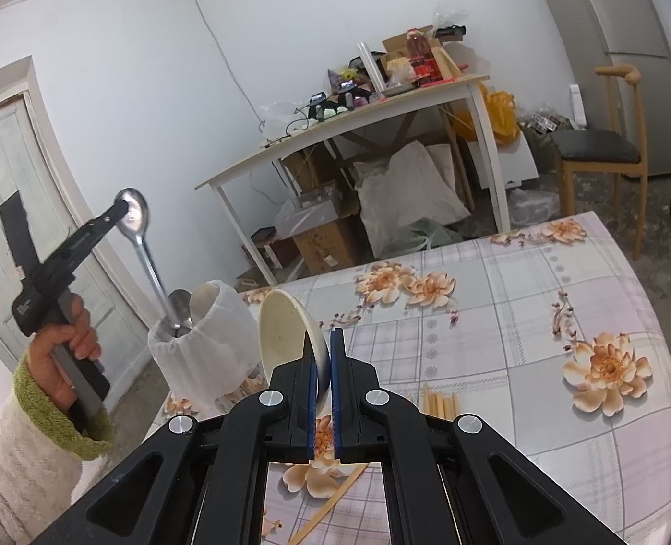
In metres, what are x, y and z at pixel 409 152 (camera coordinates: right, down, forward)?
(0.362, -0.585, 1.327)

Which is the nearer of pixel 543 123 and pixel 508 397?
pixel 508 397

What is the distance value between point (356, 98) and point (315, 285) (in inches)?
40.70

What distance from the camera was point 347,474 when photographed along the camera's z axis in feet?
0.758

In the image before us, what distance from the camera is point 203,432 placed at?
0.067 meters

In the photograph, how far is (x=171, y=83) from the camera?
1497 mm

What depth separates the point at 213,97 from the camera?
1831mm

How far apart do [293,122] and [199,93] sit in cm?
109.9

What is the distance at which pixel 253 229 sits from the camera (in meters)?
2.093

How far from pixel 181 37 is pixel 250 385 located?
2.572m

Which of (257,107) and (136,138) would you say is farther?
(257,107)

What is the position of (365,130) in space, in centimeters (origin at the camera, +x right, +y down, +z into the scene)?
(20.1, -93.3, 177.6)

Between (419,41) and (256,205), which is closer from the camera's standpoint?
(419,41)

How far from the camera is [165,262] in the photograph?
1.460 meters

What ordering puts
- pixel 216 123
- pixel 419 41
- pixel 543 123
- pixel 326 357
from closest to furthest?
pixel 326 357 < pixel 419 41 < pixel 543 123 < pixel 216 123

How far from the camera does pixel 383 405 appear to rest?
0.243 ft

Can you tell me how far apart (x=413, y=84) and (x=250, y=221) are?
1.492 m

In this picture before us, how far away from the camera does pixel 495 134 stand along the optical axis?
132.1 centimetres

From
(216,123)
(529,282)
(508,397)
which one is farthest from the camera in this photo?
(216,123)

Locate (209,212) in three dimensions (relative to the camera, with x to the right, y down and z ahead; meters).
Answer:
(-0.818, -0.389, 1.762)

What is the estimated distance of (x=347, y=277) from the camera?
0.510m

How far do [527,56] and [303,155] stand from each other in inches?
66.07

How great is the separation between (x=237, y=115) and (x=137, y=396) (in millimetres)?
2127
